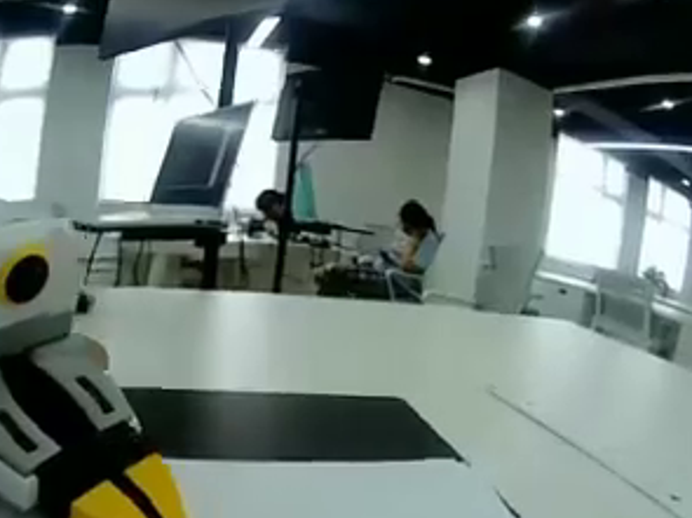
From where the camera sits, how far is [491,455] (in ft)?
1.034

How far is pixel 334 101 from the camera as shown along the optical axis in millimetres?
2031

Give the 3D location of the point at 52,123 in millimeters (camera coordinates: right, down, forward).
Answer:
(-2638, -1421, 3966)

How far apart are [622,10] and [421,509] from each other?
395.8 cm

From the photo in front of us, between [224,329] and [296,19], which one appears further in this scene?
[296,19]

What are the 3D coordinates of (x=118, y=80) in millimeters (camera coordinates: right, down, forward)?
(-2057, -1805, 4183)

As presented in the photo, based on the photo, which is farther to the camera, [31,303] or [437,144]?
[437,144]

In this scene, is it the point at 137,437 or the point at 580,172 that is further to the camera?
the point at 580,172

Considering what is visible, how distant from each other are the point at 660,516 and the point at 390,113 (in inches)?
199.97

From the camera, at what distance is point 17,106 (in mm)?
3810

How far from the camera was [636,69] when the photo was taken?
3646 mm

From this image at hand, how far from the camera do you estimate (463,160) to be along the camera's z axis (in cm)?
462.8

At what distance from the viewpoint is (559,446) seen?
348mm

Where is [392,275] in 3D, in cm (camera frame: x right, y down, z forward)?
(29.3, 9.9, 311.2)

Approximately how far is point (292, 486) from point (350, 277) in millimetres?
2681

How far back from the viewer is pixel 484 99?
4434 mm

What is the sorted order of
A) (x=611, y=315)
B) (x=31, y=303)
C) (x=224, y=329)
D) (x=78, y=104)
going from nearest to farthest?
(x=31, y=303)
(x=224, y=329)
(x=611, y=315)
(x=78, y=104)

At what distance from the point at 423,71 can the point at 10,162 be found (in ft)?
13.440

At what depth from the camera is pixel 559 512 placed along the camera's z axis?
0.247 meters

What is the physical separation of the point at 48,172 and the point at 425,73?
3793 millimetres

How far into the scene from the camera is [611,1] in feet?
9.433

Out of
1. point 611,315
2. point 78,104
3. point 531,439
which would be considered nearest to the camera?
point 531,439

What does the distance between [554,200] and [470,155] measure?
121.0cm
